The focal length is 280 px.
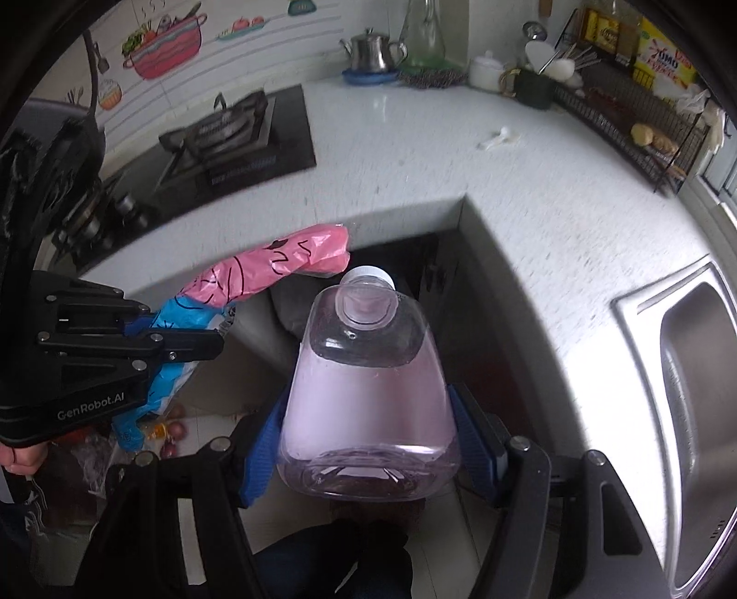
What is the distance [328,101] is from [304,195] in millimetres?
299

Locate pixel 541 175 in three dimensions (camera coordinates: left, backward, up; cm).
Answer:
(-20.9, -26.8, 17.2)

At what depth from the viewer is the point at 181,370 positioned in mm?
121

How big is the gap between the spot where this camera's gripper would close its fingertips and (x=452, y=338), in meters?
0.37

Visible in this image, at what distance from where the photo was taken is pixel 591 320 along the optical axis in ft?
0.59

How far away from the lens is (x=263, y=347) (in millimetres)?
543

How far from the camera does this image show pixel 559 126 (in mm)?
346

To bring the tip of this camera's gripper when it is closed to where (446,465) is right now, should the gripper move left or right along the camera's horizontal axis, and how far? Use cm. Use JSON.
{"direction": "right", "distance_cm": 2.3}

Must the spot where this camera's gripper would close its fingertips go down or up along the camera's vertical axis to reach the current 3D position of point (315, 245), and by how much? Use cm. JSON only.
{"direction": "up", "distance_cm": 7.1}

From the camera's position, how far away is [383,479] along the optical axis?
0.272ft

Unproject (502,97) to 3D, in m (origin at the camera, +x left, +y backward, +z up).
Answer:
(-0.268, -0.400, 0.444)

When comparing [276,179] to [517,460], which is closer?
[517,460]

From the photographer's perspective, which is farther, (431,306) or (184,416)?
(184,416)

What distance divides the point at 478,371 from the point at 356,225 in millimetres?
280

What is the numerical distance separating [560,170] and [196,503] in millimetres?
439

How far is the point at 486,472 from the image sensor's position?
6.6 cm

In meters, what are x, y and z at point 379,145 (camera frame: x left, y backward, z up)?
(-0.010, -0.306, 0.212)

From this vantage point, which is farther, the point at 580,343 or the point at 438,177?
the point at 438,177

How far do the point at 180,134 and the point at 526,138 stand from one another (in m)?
0.58

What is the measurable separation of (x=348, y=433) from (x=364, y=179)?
0.26 meters

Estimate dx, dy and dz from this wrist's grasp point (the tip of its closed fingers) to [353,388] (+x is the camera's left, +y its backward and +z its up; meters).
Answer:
(0.008, 0.033, 0.011)

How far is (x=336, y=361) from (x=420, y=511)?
0.88 m

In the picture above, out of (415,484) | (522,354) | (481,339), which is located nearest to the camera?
(415,484)

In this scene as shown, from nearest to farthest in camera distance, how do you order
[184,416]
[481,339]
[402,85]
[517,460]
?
[517,460]
[481,339]
[402,85]
[184,416]

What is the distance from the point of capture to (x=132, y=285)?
24.5 cm

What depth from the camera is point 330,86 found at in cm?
45.5

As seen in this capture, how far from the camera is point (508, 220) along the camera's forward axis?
0.767 feet
